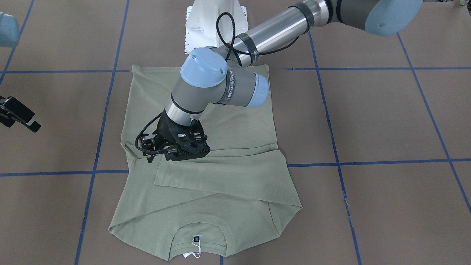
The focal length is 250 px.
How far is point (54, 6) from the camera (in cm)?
110.5
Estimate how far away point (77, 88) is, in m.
0.936
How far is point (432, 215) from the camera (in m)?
0.802
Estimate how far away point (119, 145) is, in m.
0.848
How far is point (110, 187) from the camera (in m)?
0.792
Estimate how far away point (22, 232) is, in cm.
72.8
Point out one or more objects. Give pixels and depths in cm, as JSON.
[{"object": "white shirt neck tag", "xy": [195, 241], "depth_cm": 73.7}]
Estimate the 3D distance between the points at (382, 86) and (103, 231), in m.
1.112
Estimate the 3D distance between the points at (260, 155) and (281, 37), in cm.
37.3
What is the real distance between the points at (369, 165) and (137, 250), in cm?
77.6
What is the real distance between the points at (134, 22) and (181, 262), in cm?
95.2
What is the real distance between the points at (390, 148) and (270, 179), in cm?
44.8
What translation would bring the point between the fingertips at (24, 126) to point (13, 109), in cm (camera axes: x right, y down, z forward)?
5.3, -3.3, -8.9
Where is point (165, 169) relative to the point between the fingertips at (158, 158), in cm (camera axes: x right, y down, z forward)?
-2.0, 4.9, 14.3
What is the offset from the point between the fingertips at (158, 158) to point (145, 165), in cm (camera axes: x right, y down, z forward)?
-8.5, 3.7, 14.4
